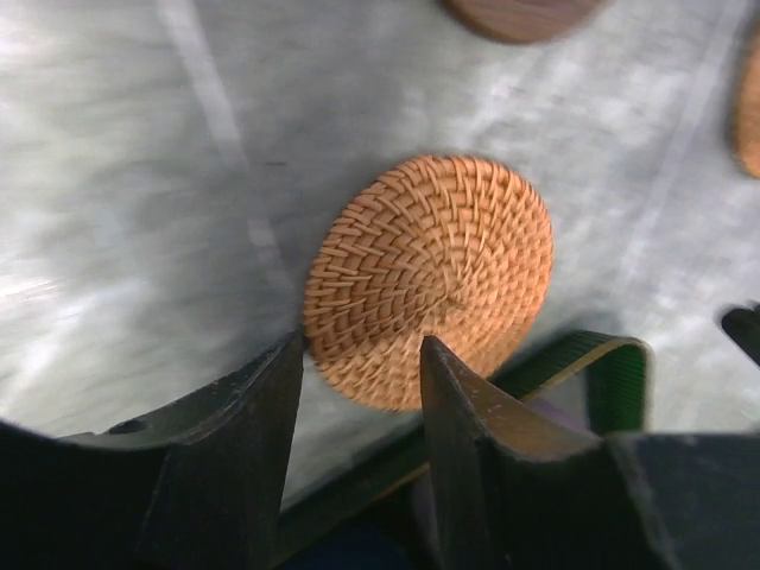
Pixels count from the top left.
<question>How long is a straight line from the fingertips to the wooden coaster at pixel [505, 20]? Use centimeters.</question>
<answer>10.3 cm</answer>
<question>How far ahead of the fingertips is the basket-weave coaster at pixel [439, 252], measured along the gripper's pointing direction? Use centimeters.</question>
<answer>2.7 cm</answer>
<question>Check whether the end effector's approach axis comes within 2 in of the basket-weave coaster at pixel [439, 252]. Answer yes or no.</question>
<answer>yes</answer>
